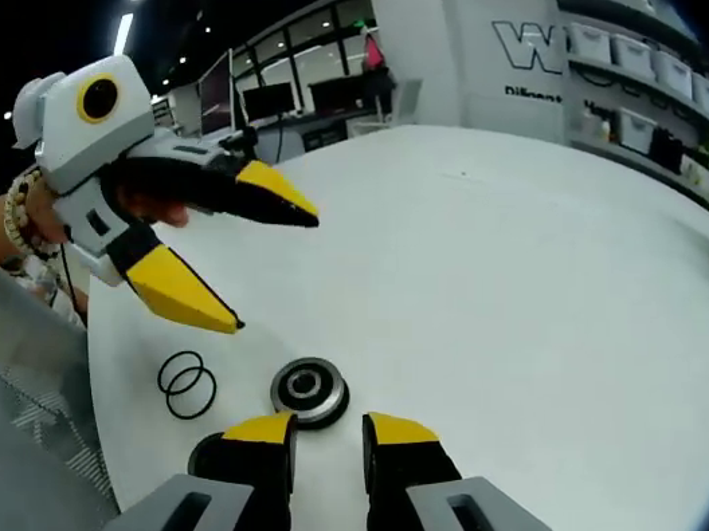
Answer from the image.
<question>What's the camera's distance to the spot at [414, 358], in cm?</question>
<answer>The spot at [414, 358] is at a depth of 17.3cm.</answer>
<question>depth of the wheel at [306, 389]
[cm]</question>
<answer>The estimated depth of the wheel at [306, 389] from the camera is 14.3cm.</answer>
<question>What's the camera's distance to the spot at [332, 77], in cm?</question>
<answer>Along the camera's viewing axis, the spot at [332, 77] is 290.4cm out.</answer>
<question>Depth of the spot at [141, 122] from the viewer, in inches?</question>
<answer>The camera is separated from the spot at [141, 122] by 4.6in.</answer>
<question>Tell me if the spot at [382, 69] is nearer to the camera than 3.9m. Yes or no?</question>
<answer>Yes.</answer>
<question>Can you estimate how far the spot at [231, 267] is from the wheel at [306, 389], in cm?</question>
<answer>Measured in 3D, the distance from the wheel at [306, 389] to the spot at [231, 267] is 20.0cm.</answer>
